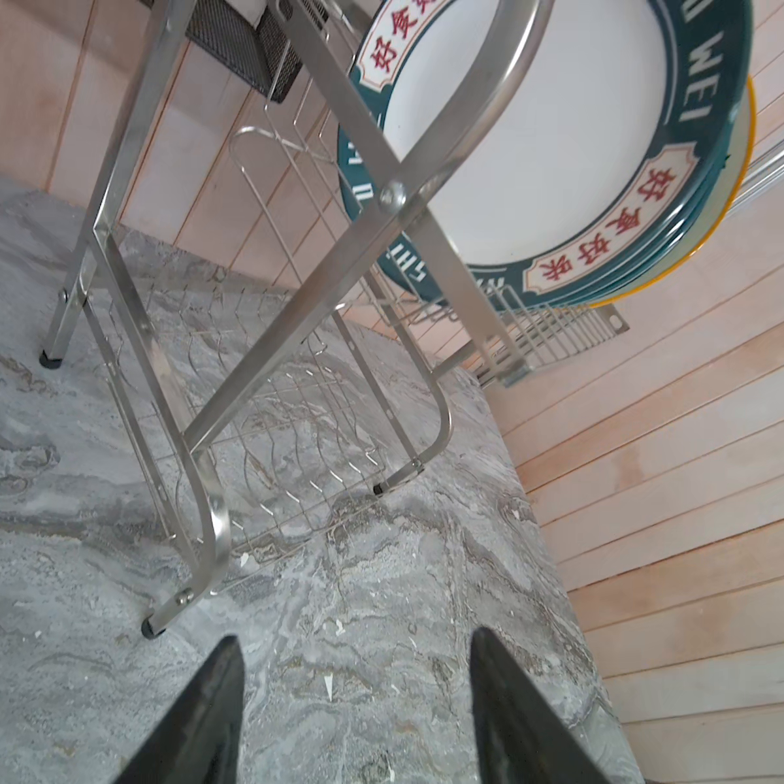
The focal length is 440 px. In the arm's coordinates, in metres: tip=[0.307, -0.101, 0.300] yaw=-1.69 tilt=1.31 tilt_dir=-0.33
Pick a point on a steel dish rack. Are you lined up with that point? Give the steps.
Steel dish rack: pixel (249, 377)
Spot straight below the gripper: (61, 777)
Gap right in the image ≈ -0.018 m, ignoring height (the point only appears right of the landing spot because of the viewpoint)
Gap up in the image ≈ 0.123 m
Image right, in the arm's axes = (cos(yaw), sin(yaw)) = (cos(-1.69), sin(-1.69)) = (-0.119, -0.993)
Image up, in the arm's axes = (-sin(yaw), cos(yaw)) = (0.993, -0.119)
Move = gap right × image right + gap up × image up = -0.018 × (-0.119, -0.993) + 0.123 × (0.993, -0.119) = (0.124, 0.003) m
New position = tip + move = (0.307, -0.101) + (0.124, 0.003) = (0.431, -0.098) m
Distance to move = √(0.124² + 0.003²) = 0.124 m
Lined up (within 0.02 m)? 0.124 ≥ 0.02, so no
